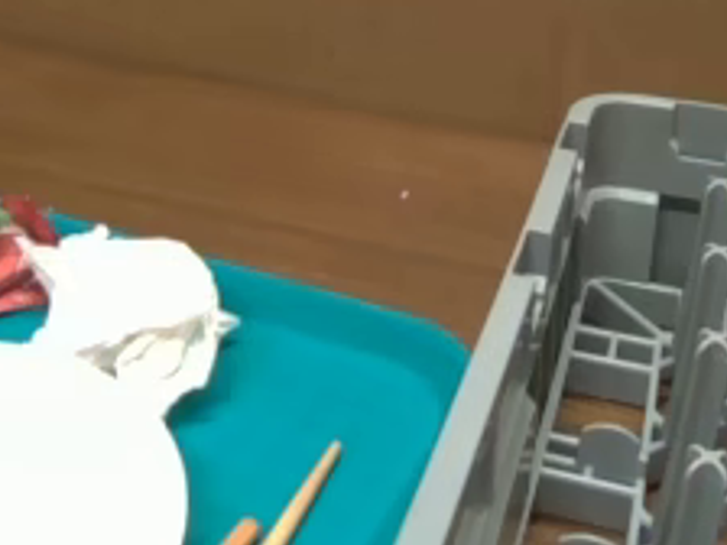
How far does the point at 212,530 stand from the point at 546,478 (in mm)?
110

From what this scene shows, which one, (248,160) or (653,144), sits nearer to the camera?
(653,144)

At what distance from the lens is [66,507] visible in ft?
1.151

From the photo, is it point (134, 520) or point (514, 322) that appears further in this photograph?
point (134, 520)

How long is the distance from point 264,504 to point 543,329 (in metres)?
0.110

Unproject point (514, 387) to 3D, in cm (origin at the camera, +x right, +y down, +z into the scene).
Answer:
(4.1, 3.0, 28.5)

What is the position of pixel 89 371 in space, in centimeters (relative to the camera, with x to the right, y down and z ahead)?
(-9.6, 3.4, 38.4)

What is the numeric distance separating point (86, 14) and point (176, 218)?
0.849 feet

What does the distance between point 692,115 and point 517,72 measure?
213 millimetres

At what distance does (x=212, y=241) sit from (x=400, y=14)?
0.676 feet

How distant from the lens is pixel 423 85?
0.652 metres

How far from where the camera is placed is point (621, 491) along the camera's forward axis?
1.149 feet

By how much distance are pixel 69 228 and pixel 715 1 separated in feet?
1.179

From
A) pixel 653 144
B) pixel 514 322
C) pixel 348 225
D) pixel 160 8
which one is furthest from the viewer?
pixel 160 8

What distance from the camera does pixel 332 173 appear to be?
0.589 m

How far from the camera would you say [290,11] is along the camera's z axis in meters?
0.661

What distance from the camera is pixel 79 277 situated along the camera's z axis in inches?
16.29

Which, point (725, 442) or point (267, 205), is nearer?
point (725, 442)

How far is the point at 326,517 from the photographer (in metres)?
0.357

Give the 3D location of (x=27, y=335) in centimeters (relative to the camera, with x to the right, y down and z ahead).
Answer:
(-13.4, 2.4, 43.7)

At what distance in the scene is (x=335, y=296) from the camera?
44.3 centimetres

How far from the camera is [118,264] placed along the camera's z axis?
0.414 metres

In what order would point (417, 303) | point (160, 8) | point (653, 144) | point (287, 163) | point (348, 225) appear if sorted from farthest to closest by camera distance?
point (160, 8)
point (287, 163)
point (348, 225)
point (417, 303)
point (653, 144)
